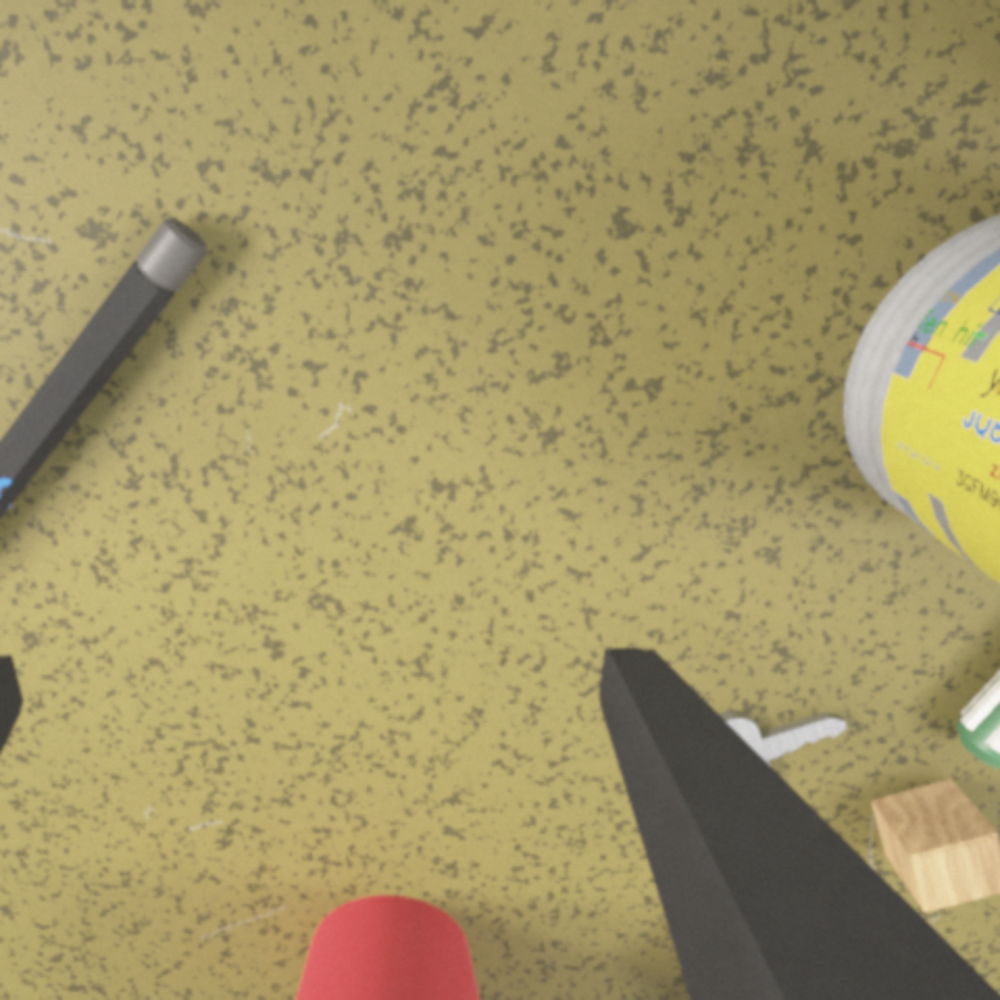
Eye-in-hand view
Input: Check whether the block at pixel (940, 844) sits less than 30 cm away from the jaw tips.
Output: yep
Input: fingertips—the pencil at pixel (61, 401) distance?
Output: 8.9 cm
Input: Give me the side offset to the point at (73, 884), measured from the fingertips.
Output: 7.7 cm left
Input: How much further along its pointing direction must the tool tip go to reach the level of the point at (896, 236)?
Output: 7.3 cm
Input: Where do I need to move, side to side and up and down, to be pointing at the point at (896, 236)?
Output: 10.9 cm right, 4.7 cm up
Input: How far does the hand have to reach forward to get level with the point at (73, 884)?
Output: 7.0 cm
